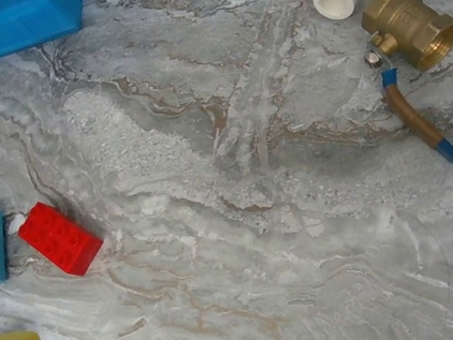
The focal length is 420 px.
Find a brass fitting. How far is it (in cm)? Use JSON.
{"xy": [402, 23], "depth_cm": 27.3}
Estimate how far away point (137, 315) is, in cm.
30.3
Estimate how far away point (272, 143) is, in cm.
31.1
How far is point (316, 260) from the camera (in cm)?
27.6
